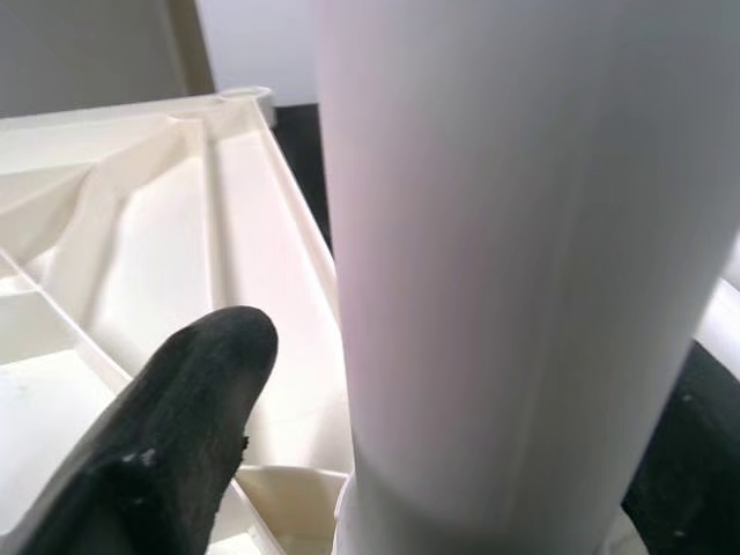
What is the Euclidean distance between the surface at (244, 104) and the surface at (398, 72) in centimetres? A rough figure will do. About 42 cm.
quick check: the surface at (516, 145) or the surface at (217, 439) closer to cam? The surface at (516, 145).
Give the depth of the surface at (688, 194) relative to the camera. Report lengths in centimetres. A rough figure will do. Close to 4 cm.
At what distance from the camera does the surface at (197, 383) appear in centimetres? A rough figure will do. That's 7 cm.
